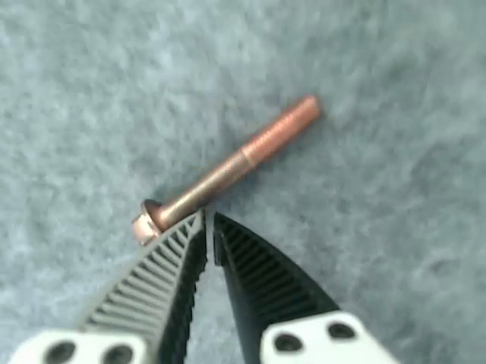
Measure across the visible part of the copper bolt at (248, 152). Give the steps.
Actual span ≈ 8.0 cm
Edges: (133, 230), (318, 105)
Span in pixels = √((318 − 133)² + (230 − 105)²) = 223 px
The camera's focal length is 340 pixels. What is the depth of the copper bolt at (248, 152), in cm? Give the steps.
Distance from the camera = focal length × actual span / span in pixels = 340 × 8.0 / 223 = 12.2 cm
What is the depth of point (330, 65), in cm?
12.0
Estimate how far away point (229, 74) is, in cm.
12.2
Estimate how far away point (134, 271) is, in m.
0.10
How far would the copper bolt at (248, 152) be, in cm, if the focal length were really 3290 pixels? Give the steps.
Distance from the camera = focal length × actual span / span in pixels = 3290 × 8.0 / 223 = 118.0 cm
